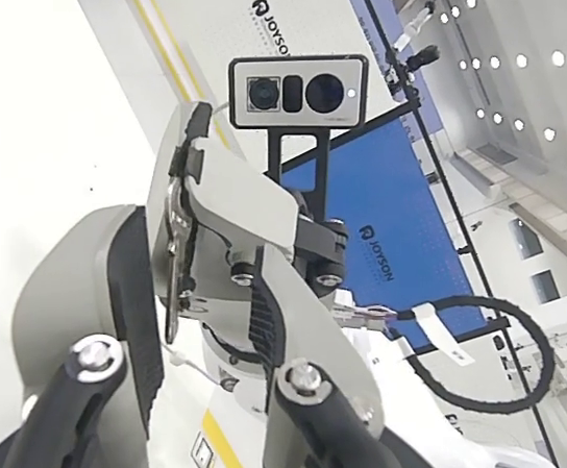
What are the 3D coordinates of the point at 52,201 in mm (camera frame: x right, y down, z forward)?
(-187, -27, 387)

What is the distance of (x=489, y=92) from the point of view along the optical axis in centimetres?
1054.3

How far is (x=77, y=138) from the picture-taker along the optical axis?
46.2cm

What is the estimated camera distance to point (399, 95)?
2.80 meters

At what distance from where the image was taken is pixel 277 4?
107.10 inches

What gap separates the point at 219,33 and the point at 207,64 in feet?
0.57

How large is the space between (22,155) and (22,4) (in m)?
0.18

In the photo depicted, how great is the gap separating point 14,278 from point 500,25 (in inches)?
459.61

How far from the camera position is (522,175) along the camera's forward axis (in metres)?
9.64

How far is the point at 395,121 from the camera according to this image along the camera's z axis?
281.4cm

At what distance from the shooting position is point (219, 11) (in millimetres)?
2768

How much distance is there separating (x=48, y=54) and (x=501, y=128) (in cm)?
1123.5

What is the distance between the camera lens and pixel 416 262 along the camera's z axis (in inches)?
119.01

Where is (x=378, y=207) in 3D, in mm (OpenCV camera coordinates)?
(540, -146, 2970)

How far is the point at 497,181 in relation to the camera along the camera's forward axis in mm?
9199

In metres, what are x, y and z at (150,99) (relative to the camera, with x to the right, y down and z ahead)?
(-0.675, -0.687, 2.514)
